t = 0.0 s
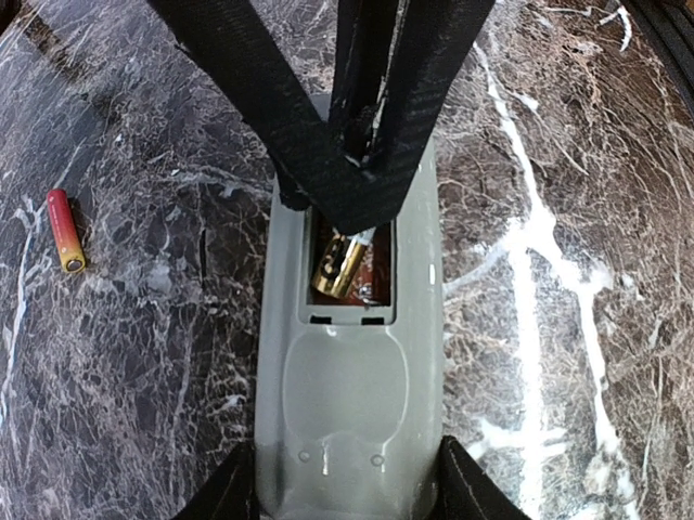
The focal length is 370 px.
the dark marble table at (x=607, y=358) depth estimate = 9.6 centimeters.
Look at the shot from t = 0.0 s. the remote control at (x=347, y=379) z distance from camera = 8.5 centimeters.
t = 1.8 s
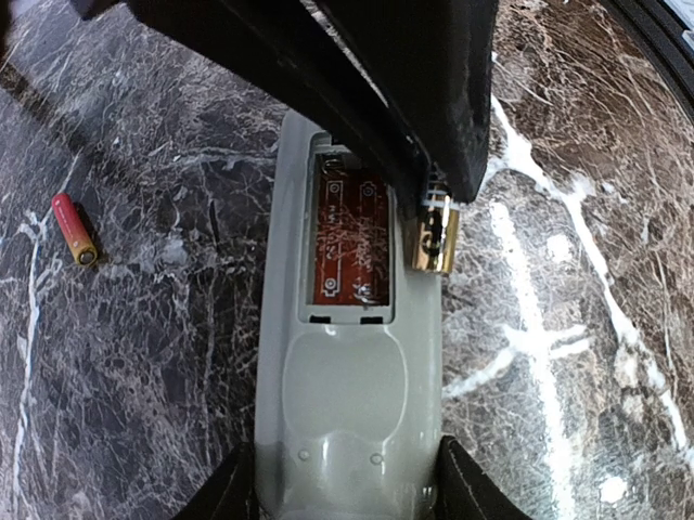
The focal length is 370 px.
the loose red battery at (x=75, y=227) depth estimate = 13.1 centimeters.
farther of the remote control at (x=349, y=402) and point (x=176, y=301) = Point (x=176, y=301).
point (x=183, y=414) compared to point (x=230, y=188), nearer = Point (x=183, y=414).
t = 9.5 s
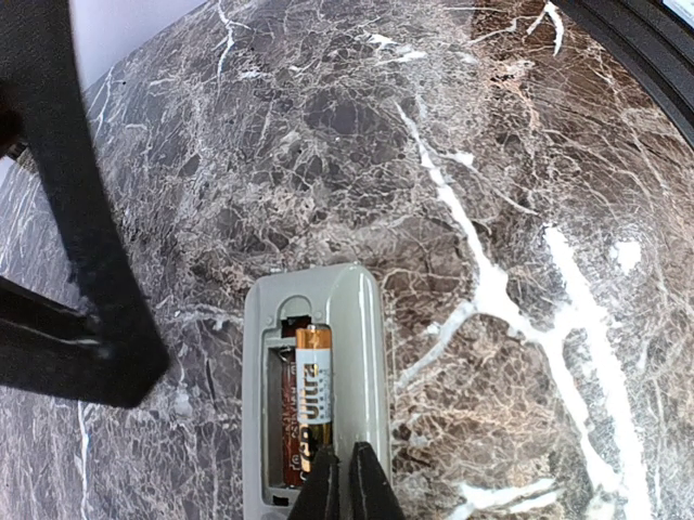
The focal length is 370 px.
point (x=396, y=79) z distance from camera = 17.2 centimeters.
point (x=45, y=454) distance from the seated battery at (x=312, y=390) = 21.5 centimeters.
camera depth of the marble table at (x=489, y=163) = 13.6 centimeters.
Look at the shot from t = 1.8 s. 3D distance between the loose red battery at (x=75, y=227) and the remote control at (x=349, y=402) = 13.2 centimeters.
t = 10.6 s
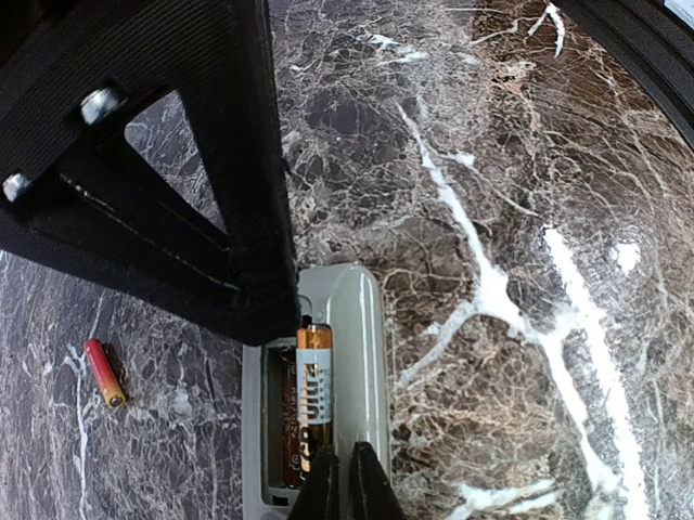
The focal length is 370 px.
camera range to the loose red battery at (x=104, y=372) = 15.8 centimeters.
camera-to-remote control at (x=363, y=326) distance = 11.1 centimeters.
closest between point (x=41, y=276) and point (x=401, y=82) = Point (x=401, y=82).
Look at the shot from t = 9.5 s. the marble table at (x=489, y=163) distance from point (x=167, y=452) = 18.2 centimeters.
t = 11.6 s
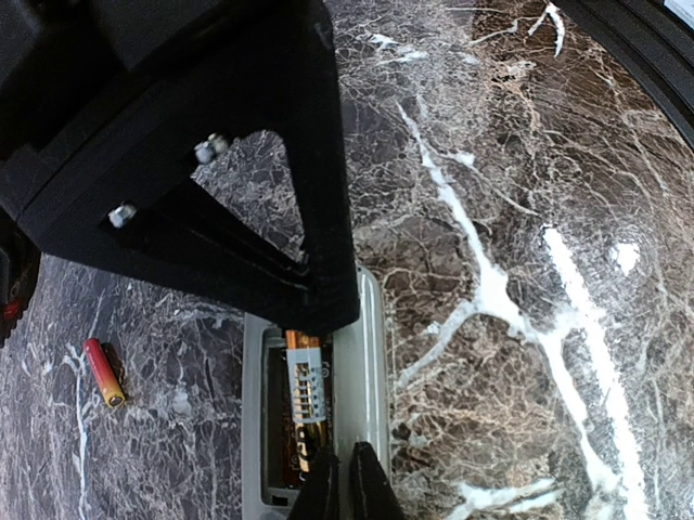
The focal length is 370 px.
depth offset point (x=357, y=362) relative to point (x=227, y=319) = -4.5 centimeters.
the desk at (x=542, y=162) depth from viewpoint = 12.7 centimeters.
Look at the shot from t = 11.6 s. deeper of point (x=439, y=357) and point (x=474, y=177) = Point (x=474, y=177).
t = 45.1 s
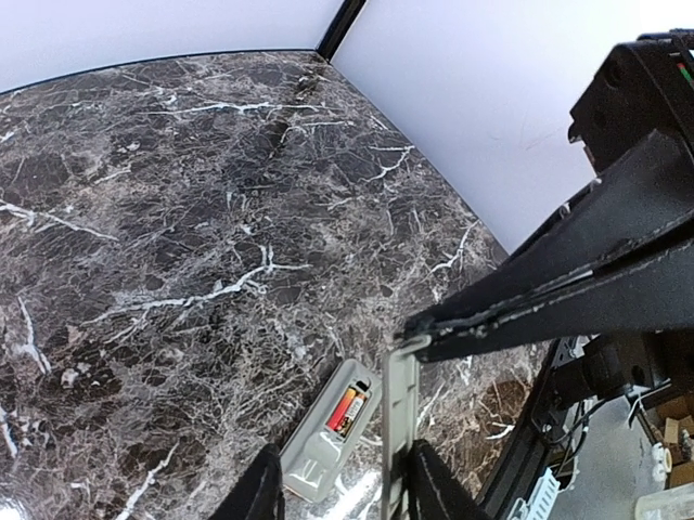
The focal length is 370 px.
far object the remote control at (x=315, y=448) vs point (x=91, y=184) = Point (x=91, y=184).
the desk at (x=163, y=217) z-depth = 33.5 centimeters.
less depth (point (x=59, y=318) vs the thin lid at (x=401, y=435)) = The thin lid at (x=401, y=435).
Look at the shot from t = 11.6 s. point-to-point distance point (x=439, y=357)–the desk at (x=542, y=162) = 8.5 centimeters.
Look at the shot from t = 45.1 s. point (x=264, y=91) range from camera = 52.0 centimeters.
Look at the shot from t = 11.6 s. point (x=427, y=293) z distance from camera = 12.6 centimeters.
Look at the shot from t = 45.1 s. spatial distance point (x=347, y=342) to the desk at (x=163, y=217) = 21.9 centimeters.
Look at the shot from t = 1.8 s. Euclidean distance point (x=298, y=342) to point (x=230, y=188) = 7.1 centimeters.
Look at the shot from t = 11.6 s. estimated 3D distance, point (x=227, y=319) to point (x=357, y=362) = 6.9 centimeters.
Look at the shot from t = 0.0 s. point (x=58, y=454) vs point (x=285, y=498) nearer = Point (x=285, y=498).
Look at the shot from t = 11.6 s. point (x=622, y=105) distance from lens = 12.2 centimeters.
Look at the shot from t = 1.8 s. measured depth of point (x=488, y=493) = 6.2 centimeters.
